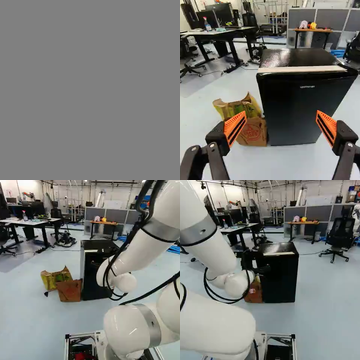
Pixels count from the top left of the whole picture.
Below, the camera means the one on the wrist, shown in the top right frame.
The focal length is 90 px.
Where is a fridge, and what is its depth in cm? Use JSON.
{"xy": [295, 113], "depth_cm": 54.3}
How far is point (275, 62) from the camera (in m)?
0.47
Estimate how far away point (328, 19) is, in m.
2.43
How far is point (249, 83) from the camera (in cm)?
169.1
